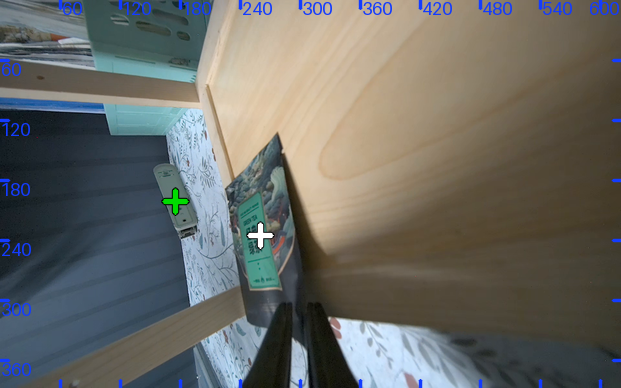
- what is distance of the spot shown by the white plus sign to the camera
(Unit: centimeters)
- It's 11.6 centimeters away.
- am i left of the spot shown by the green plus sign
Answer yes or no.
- no
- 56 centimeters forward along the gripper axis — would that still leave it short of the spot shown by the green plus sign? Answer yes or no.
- no
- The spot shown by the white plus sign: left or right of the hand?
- Left, I think.
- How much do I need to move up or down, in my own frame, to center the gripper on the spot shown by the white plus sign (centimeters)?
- 1.6 centimeters up.
